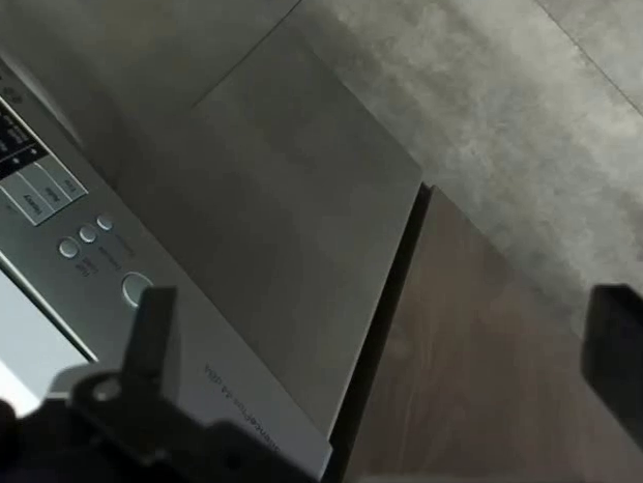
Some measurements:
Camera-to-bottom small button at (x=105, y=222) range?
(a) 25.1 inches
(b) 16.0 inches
b
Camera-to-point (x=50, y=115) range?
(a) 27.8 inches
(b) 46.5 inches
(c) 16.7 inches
c
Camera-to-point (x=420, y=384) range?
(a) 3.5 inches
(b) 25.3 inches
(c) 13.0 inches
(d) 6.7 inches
b
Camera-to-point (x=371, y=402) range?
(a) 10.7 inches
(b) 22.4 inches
b
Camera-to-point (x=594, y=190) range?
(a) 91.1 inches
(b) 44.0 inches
b
